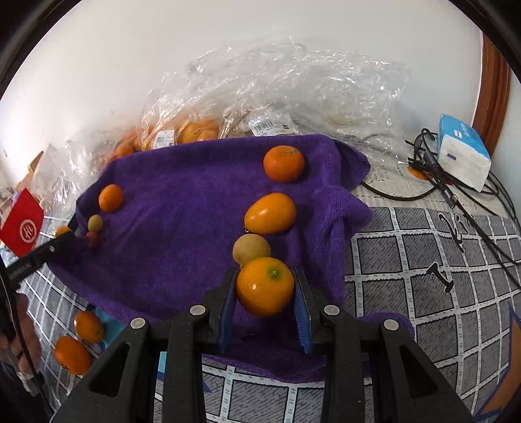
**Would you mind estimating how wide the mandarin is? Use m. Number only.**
0.042

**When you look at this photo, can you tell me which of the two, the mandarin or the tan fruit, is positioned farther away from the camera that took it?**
mandarin

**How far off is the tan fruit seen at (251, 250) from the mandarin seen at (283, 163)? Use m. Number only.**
0.095

